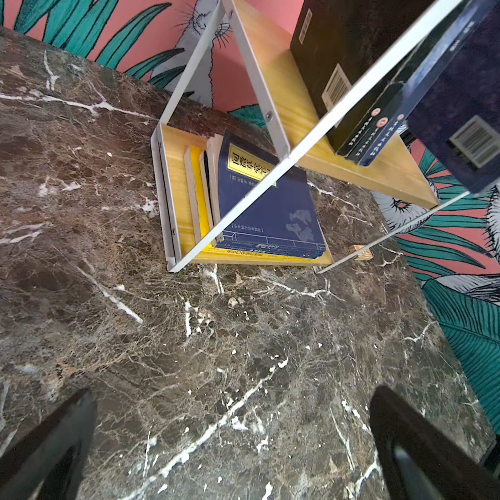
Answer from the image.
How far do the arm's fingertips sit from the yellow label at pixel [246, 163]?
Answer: About 30.9 cm.
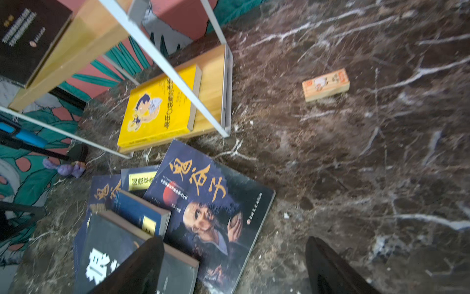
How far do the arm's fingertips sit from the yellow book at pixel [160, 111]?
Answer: About 32.4 cm.
